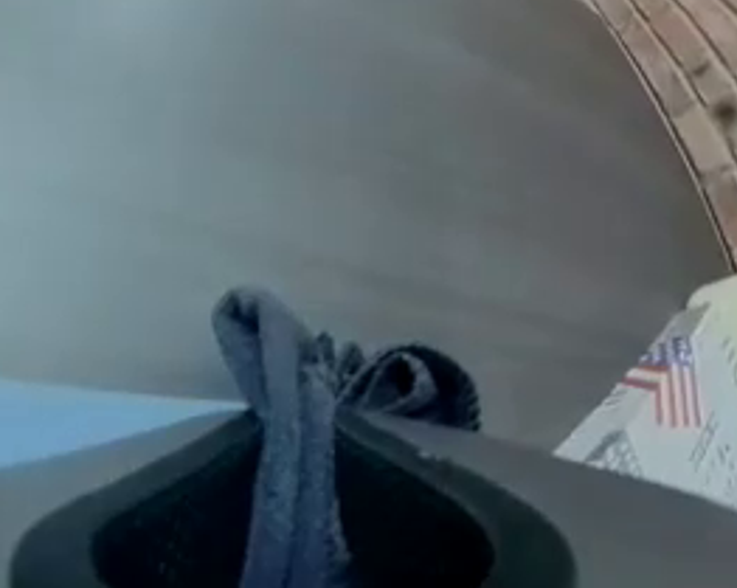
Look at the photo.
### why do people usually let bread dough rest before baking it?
resting gives the yeast time to make gas, so the dough rises and the bread turns out lighter.

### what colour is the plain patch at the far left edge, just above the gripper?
light blue

### Depth to the cloth seen at column 282, row 448, please. I need it in cm. Just the number.
9.9

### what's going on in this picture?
a dark gripper is holding a folded, bluish piece of fabric over a smooth grey surface, with a printed white item off to the right.

### Checking: how far is the spot at pixel column 302, row 355 from my camera right now? I need it in cm. Just the number.
11.6

### Along the viewing direction, how far away is the spot at pixel column 631, row 440? I need it in cm. Just the number.
19.5

### Length of the straight line joining the spot at pixel column 105, row 125 and the cloth seen at column 282, row 448? I need it in cm. Just the number.
15.1

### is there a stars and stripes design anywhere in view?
yes, on the right

